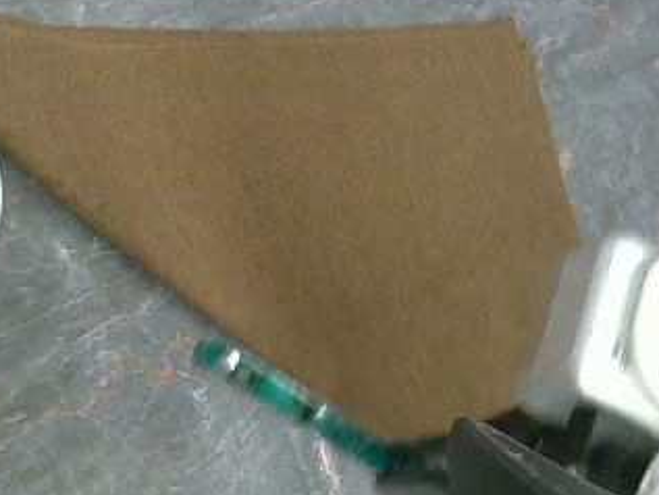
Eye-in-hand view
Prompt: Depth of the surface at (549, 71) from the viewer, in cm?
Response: Depth: 65.0 centimetres.

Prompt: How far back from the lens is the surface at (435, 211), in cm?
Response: Somewhere near 54.8 centimetres.

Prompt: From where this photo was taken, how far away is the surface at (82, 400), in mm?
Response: About 388 millimetres from the camera.

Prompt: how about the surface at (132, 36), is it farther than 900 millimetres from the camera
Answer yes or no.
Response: No.

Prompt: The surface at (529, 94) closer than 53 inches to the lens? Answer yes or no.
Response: Yes.

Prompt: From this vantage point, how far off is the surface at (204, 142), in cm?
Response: It's roughly 46.4 centimetres from the lens.

